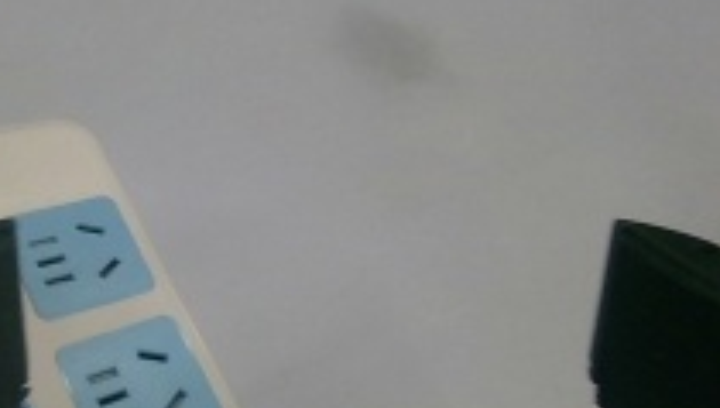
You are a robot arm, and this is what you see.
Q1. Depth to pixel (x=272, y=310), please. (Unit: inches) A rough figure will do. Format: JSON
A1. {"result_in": 10}

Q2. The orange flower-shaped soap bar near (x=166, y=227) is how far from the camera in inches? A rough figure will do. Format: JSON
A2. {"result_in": null}

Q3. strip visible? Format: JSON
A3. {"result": true}

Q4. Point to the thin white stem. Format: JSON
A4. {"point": null}

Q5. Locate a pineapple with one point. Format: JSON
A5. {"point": null}

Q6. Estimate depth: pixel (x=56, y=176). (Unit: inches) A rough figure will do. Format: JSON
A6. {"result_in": 8}

